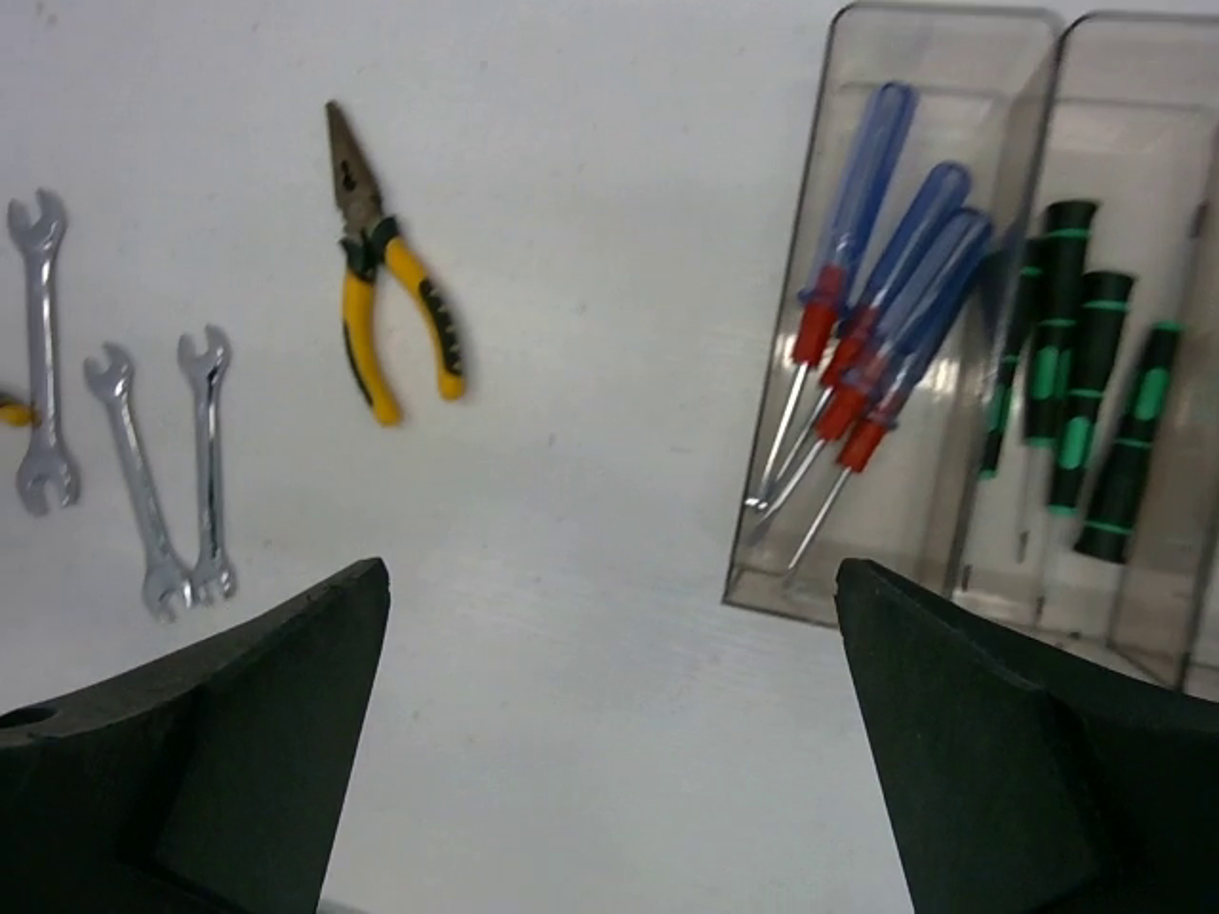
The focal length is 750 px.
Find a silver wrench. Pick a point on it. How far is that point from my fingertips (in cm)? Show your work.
Where the fingertips would meet: pixel (608, 580), depth ≈ 14.9 cm
Silver wrench: pixel (214, 579), depth ≈ 40.6 cm
Ahead = object depth − fingertip depth = 40.6 − 14.9 = 25.7 cm
Right of the fingertips ≈ -21.9 cm
Down from the fingertips ≈ 4.1 cm
Distance = √(ahead² + right² + down²) = √(25.7² + (-21.9)² + 4.1²) = 34.0 cm
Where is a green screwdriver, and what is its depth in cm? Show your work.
Position in the image: (1107, 290)
Edges: (1038, 588), (1110, 273)
Size in pixels = √((1110 − 1038)² + (588 − 273)²) = 323 px
Physical size ≈ 13.1 cm
Distance from the camera = focal length × physical size / size in pixels = 750 × 13.1 / 323 = 30.4 cm
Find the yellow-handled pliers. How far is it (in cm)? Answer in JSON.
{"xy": [374, 242], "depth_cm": 36.6}
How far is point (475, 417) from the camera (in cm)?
36.9
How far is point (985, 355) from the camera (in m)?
0.290
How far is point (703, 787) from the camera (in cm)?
35.1
